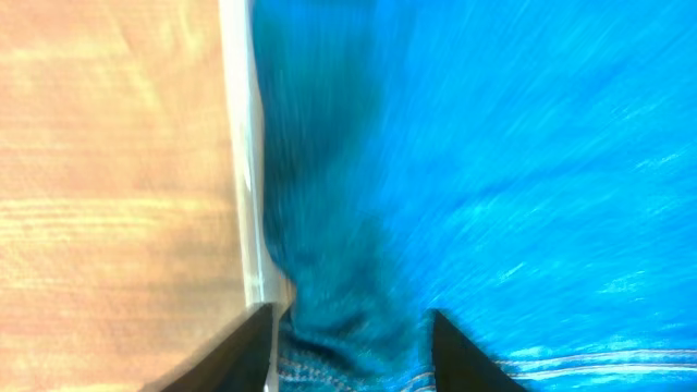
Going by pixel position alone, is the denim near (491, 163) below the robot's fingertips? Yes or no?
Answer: no
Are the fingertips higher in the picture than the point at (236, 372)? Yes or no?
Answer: yes
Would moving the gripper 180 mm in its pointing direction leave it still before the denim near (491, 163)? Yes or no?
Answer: no
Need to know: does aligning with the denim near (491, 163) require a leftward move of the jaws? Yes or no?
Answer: no
